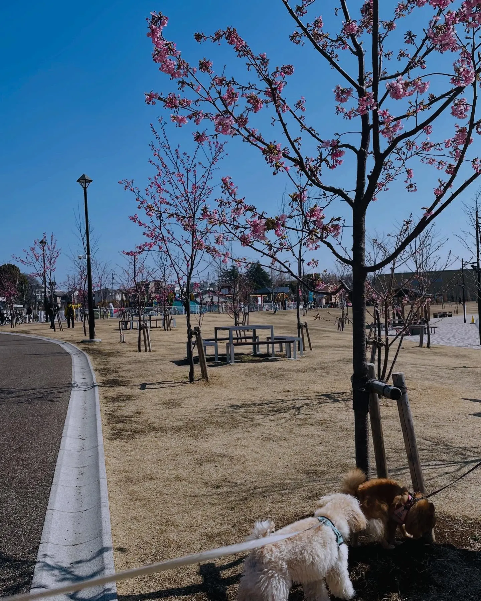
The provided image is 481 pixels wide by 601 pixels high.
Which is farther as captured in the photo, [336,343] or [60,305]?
[60,305]

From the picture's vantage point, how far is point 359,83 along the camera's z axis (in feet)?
12.4

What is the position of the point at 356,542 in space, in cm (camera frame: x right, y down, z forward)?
(73, 153, 312)

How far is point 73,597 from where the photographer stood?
8.82 feet

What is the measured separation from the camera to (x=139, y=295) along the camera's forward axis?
71.7ft

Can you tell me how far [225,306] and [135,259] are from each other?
1340 cm

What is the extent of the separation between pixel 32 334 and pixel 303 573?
2656 cm

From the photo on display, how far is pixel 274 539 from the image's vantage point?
2.34 metres

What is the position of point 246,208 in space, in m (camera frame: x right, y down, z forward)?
(0.05, -0.74, 3.98)

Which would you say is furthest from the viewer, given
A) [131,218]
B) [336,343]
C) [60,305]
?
[60,305]

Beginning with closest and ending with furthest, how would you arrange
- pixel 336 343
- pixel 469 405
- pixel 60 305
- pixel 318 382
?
pixel 469 405 < pixel 318 382 < pixel 336 343 < pixel 60 305

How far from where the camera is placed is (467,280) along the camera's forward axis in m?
67.9

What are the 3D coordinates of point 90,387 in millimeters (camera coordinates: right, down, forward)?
(-2904, 1673, 9547)

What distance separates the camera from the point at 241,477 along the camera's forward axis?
4680 millimetres

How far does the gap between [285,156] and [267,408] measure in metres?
4.91

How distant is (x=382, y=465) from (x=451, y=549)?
0.64m

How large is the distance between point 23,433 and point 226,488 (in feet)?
10.0

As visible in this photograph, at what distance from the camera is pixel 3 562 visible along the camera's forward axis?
3.02 metres

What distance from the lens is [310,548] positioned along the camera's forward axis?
7.93 ft

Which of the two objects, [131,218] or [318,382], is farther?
[131,218]

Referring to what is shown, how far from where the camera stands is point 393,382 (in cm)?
326

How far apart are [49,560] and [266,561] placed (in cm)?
153
